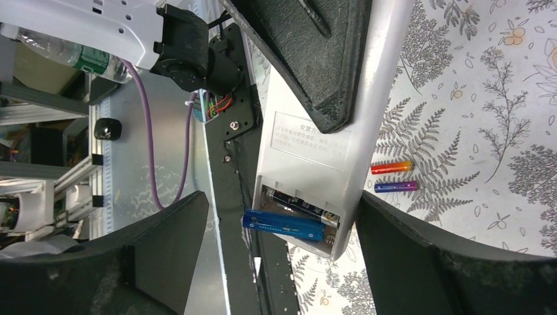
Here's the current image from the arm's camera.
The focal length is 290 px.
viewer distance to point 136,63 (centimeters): 34.9
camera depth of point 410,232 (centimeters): 8.7
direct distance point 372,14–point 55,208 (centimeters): 105.7
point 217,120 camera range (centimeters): 48.6
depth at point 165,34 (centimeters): 34.0
